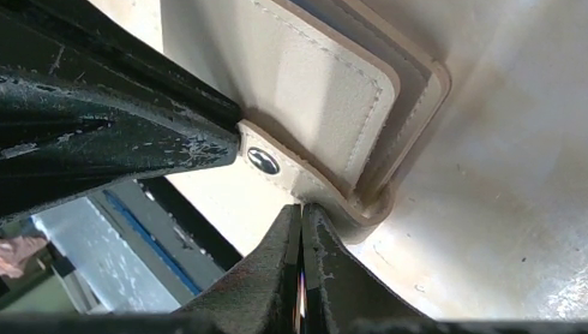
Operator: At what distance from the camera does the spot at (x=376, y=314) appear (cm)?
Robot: 7.6 cm
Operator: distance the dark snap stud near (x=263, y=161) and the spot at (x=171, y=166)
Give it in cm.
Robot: 2.4 cm
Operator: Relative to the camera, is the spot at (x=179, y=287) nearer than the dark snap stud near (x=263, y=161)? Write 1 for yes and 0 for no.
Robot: 0
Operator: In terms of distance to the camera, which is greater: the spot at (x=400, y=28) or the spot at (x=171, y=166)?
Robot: the spot at (x=171, y=166)
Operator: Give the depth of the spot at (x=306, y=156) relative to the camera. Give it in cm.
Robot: 13.0 cm
